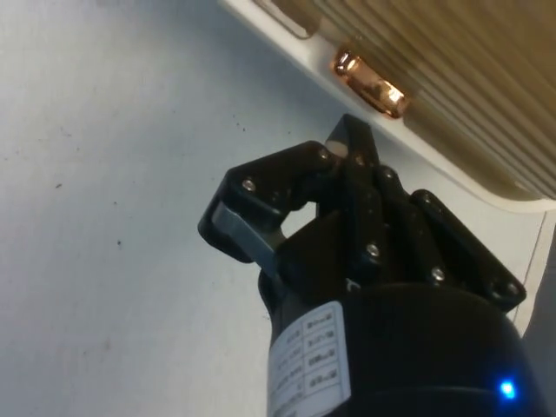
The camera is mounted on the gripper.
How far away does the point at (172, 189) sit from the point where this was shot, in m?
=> 0.379 meters, roughly.
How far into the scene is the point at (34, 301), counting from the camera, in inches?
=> Estimated at 15.0 inches.
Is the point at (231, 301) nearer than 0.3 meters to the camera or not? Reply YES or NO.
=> NO
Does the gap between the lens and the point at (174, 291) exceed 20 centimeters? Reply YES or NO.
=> YES
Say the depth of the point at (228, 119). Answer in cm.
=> Its depth is about 37.1 centimeters.
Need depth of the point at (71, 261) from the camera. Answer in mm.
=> The point at (71, 261) sits about 377 millimeters away.
